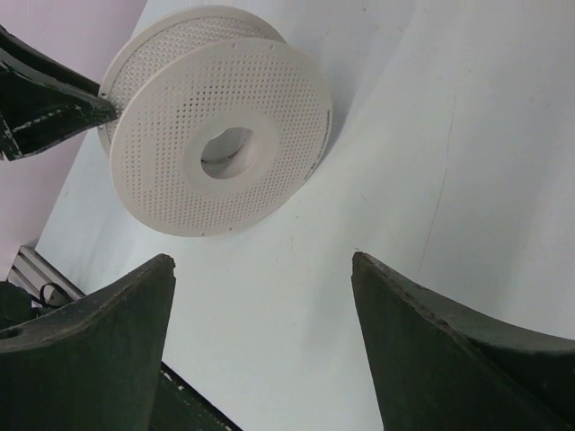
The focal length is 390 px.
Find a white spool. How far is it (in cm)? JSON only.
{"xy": [219, 132], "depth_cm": 30.4}
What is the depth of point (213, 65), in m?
0.268
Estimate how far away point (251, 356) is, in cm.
37.6
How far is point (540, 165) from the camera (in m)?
0.278
